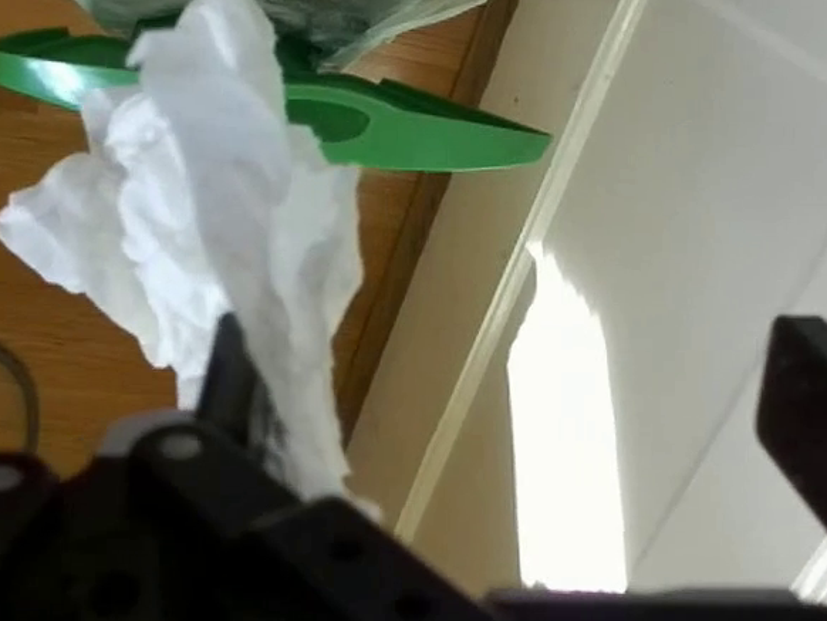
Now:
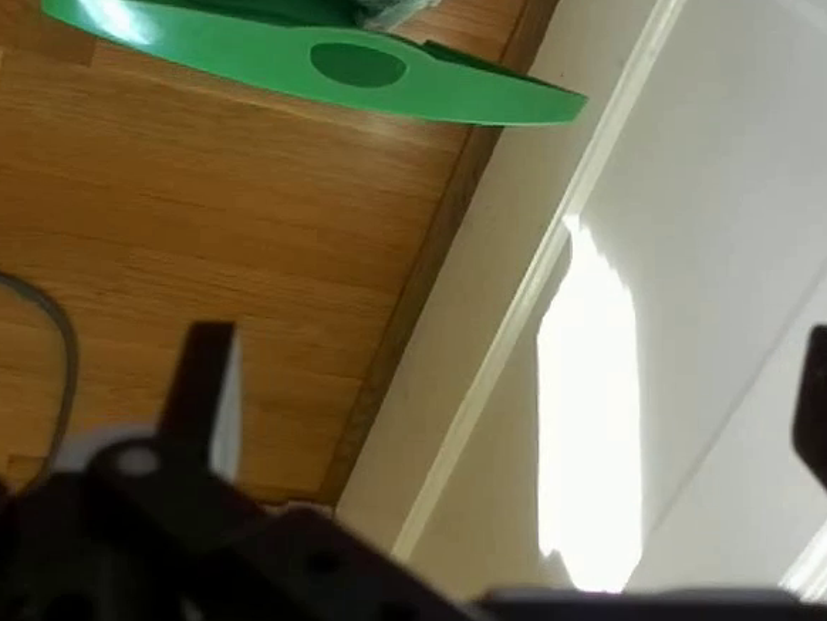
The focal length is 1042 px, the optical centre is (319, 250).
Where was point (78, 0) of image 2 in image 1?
[28, 67]
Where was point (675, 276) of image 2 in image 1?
[644, 302]
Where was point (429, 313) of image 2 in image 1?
[395, 342]
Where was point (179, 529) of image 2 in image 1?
on the gripper
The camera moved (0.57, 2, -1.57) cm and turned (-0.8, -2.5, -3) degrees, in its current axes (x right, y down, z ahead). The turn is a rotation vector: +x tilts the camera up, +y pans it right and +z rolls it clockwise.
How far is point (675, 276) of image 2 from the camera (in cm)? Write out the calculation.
Same point in image 1: (644, 302)
Lens distortion: small
Corrected for the turn = (644, 302) rotated by (0.8, 2.5, 3) degrees = (691, 306)
Disparity in y = 306 - 276 = 30 px
Pixels from centre = 306 - 250 = 56 px
Depth = (focal length × move down - pixels from centre × move ahead) / disparity = (1042 × 2 - 56 × (-1.57)) / 30 = (2084 - (-87.92)) / 30 = 2171.92 / 30 = 72.4 cm
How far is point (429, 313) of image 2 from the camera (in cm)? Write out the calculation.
Same point in image 1: (395, 342)
Lens distortion: small
Corrected for the turn = (395, 342) rotated by (0.8, 2.5, 3) degrees = (436, 333)
Disparity in y = 333 - 313 = 20 px
Pixels from centre = 333 - 250 = 83 px
Depth = (focal length × move down - pixels from centre × move ahead) / disparity = (1042 × 2 - 83 × (-1.57)) / 20 = (2084 - (-130.31)) / 20 = 2214.31 / 20 = 110.7 cm
